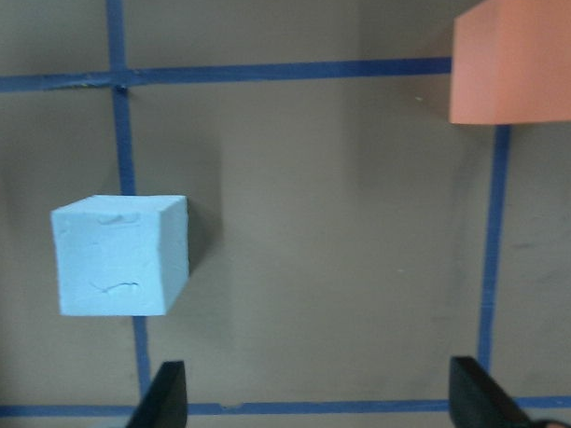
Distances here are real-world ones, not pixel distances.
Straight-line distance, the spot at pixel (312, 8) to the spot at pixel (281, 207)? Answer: 12.4 cm
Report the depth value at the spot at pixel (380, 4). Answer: 26.0 cm
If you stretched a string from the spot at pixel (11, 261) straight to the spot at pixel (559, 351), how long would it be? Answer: 38.7 cm
